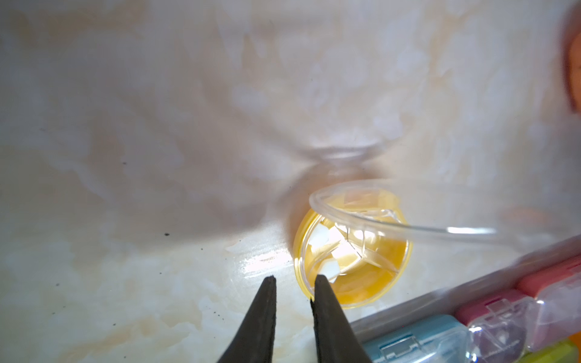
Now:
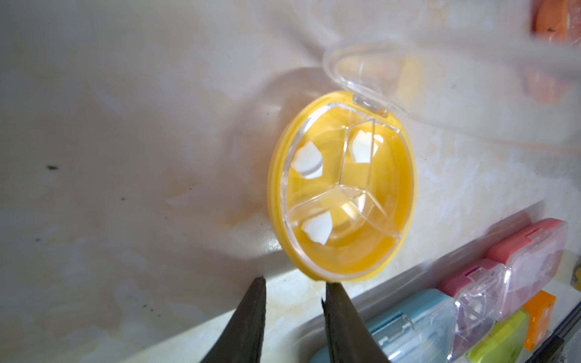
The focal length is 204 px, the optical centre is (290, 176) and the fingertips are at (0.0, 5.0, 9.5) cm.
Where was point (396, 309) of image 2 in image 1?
[406, 330]
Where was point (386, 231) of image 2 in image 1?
[386, 267]
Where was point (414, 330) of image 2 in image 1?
[421, 350]
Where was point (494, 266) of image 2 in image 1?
[519, 299]
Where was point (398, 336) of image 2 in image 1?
[405, 354]
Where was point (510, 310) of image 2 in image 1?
[546, 342]
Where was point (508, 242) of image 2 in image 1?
[544, 273]
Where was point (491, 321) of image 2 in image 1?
[517, 351]
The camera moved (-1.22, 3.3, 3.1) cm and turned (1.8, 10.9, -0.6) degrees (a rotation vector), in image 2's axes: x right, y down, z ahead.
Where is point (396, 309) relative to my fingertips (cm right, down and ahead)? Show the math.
Match in image 1: (406, 330)
Lens distortion: small
With the camera's turn undone = (406, 330) rotated by (-1.8, -10.9, 0.6) degrees = (360, 328)
Disparity in x = 360 − 396 = -36 px
Pixels from centre = 360 − 290 = 70 px
Depth = (focal length × move right − pixels from centre × move ahead) ÷ disparity = (204 × (-1.22) − 70 × 3.1) ÷ (-36) = (-248.88 − 217) ÷ (-36) = -465.88 ÷ (-36) = 12.9 cm
Right of the camera ≈ 6.7 cm
Down from the camera ≈ 7.9 cm
Offset = (right, down, depth) − fingertips = (6.7, 7.9, 12.9) − (0.0, 5.0, 9.5) = (6.7, 2.9, 3.4) cm
Between the fingers? no
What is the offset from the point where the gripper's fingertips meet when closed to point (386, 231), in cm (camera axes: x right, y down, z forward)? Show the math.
Match in image 1: (386, 267)
Lens distortion: small
With the camera's turn undone = (386, 267) rotated by (-1.8, -10.9, 0.6) degrees = (342, 269)
Disparity in x = 342 − 386 = -44 px
Pixels from centre = 342 − 290 = 52 px
Depth = (focal length × move right − pixels from centre × move ahead) ÷ disparity = (204 × (-1.22) − 52 × 3.1) ÷ (-44) = (-248.88 − 161.2) ÷ (-44) = -410.08 ÷ (-44) = 9.3 cm
Right of the camera ≈ 4.4 cm
Down from the camera ≈ 2.3 cm
Offset = (right, down, depth) − fingertips = (4.4, 2.3, 9.3) − (0.0, 5.0, 9.5) = (4.4, -2.7, -0.2) cm
Between the fingers? no
